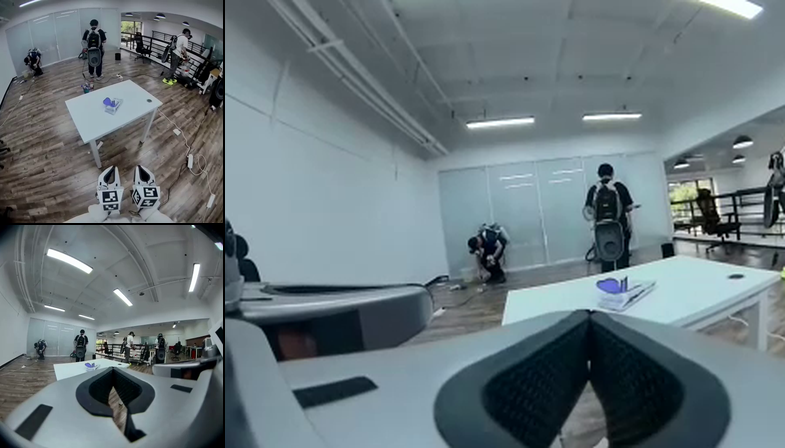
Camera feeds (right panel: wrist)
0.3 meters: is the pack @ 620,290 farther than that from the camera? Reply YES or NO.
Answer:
YES
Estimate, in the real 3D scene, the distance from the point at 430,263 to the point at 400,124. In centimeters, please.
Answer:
259.6 centimeters
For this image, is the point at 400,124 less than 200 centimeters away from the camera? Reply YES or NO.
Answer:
NO
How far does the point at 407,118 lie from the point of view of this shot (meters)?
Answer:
3.454 meters
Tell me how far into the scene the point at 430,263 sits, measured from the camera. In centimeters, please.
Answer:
499.2 centimeters
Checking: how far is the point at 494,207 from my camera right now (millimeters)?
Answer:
5436 millimeters
